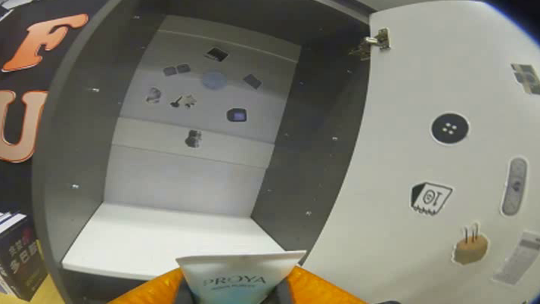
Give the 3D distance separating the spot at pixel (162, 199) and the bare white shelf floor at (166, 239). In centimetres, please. Approx. 16.5 centimetres.
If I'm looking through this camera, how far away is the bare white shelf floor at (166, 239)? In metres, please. Approx. 0.402 metres.
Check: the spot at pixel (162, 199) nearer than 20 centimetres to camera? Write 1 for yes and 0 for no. 0
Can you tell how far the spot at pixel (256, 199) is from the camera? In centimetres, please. Approx. 64.8 centimetres.
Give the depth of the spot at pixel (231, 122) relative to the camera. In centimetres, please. Approx. 59.8 centimetres.
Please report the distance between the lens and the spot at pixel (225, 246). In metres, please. Approx. 0.445 metres.
